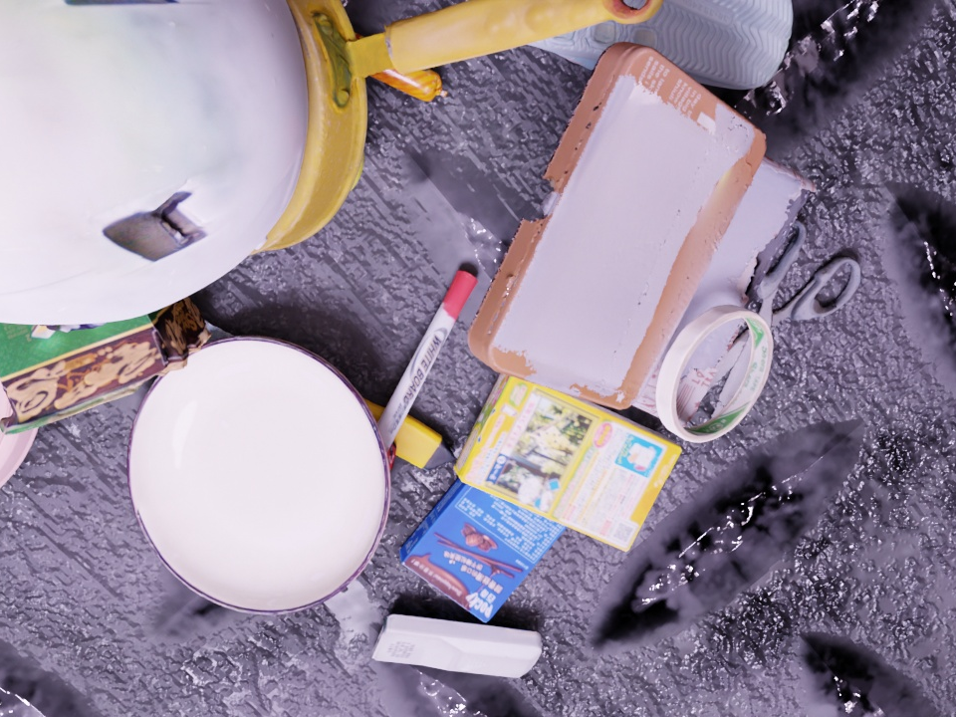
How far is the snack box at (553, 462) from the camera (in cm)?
65.1
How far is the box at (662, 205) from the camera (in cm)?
55.6
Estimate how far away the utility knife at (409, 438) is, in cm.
65.5
